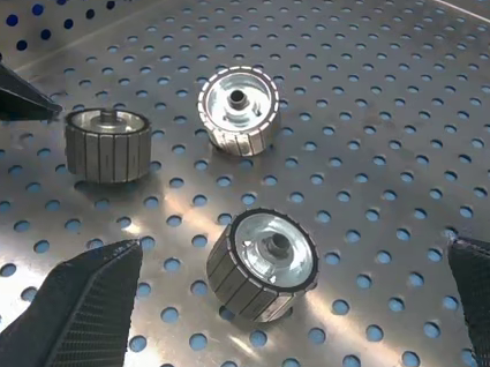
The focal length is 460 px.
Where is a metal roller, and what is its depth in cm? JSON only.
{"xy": [264, 262], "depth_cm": 16.8}
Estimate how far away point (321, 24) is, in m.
0.33
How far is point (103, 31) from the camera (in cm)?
31.2
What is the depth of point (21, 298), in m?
0.19
